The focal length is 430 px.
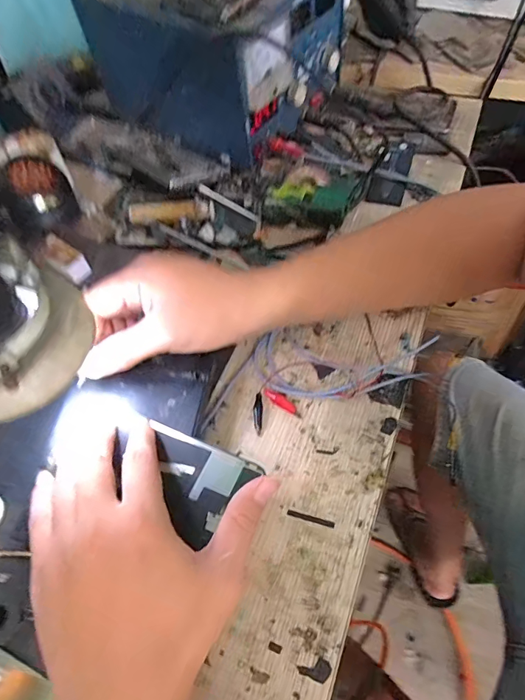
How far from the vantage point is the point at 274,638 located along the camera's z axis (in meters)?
0.27

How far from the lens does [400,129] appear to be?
54.1 centimetres

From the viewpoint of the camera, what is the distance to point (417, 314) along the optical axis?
39.9 cm

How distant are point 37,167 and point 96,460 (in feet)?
1.14

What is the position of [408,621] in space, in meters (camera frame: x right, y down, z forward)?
(0.323, 0.601, 0.874)

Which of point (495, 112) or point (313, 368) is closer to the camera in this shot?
point (313, 368)

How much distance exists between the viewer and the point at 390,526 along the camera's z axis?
98.7cm

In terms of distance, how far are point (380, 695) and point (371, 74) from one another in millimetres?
909

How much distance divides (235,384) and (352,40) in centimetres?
58.2

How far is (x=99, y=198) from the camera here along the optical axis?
554 millimetres

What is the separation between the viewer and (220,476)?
29.8 cm

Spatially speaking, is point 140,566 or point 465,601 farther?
point 465,601

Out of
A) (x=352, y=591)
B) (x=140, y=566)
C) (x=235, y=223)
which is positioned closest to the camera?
(x=140, y=566)

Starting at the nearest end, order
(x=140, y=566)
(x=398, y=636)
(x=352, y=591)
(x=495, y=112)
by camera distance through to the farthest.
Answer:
1. (x=140, y=566)
2. (x=352, y=591)
3. (x=495, y=112)
4. (x=398, y=636)

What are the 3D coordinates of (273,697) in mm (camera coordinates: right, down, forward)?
(7, 223, 252)

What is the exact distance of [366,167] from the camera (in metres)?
0.50

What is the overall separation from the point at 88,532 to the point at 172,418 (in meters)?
0.11

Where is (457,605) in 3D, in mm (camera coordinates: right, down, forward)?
(431, 566, 873)

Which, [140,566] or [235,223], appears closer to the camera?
[140,566]

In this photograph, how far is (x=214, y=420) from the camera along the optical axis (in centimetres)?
36.6

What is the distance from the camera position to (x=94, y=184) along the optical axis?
56.1 centimetres

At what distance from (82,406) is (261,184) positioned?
32.5cm

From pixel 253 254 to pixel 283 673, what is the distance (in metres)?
0.37
